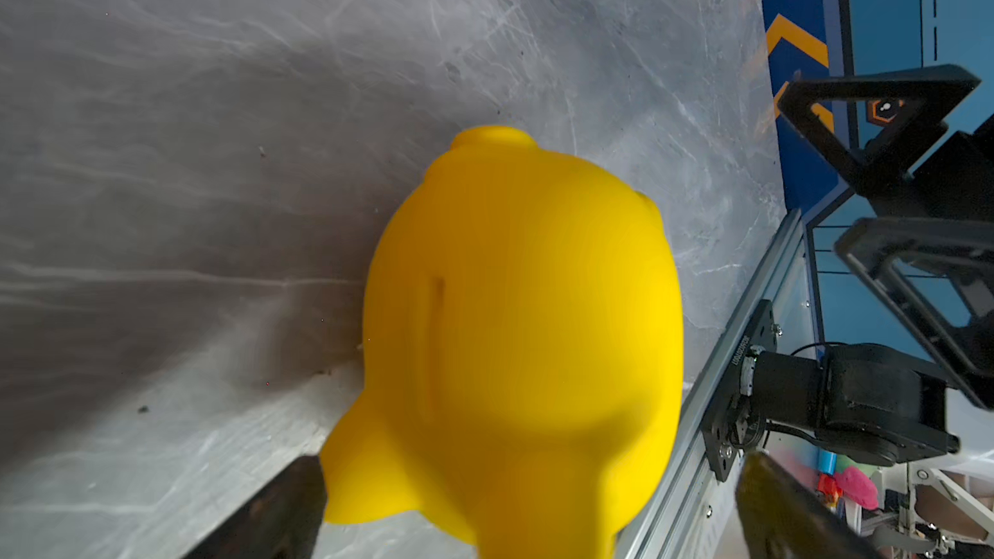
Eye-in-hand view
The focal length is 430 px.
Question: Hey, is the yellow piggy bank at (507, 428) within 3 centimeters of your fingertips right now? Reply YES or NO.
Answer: YES

